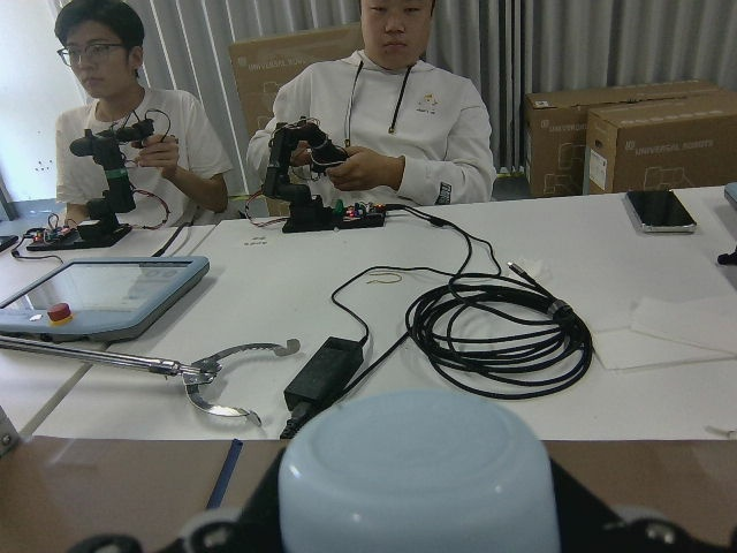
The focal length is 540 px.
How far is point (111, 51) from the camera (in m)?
1.28
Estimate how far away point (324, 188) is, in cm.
128.3
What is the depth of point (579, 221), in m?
0.92
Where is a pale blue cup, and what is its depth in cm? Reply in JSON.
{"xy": [428, 471], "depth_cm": 11.0}
